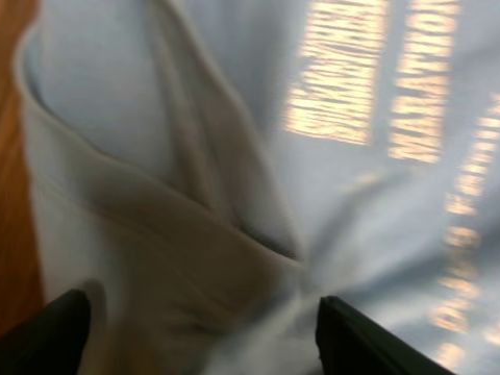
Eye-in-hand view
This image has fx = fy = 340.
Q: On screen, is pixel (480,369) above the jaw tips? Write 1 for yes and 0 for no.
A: 0.
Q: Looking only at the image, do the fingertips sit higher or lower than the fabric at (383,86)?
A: Lower.
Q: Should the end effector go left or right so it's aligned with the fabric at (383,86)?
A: Right.
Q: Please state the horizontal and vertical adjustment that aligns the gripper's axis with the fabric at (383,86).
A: Right: 5.5 cm; up: 5.5 cm.
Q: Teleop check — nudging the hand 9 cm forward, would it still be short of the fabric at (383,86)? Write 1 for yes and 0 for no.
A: 0
